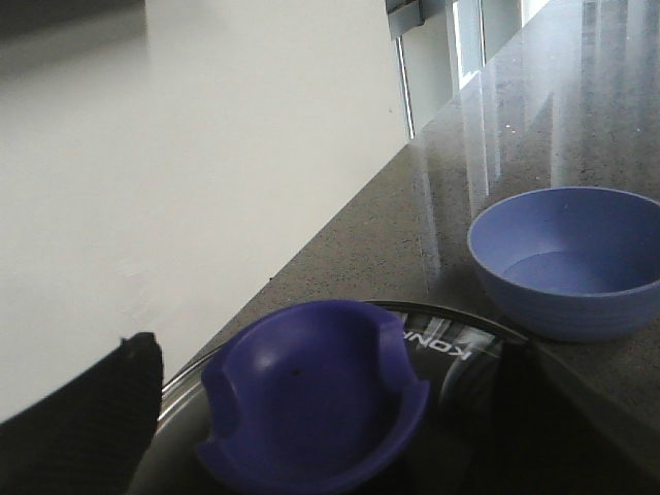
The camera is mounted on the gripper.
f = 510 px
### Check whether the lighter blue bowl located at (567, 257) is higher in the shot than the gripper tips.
Yes.

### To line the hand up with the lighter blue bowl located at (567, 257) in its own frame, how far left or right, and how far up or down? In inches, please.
Shift 8.2 in to the right and 4.2 in down.

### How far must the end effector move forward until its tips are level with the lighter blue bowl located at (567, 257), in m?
Around 0.303 m forward.

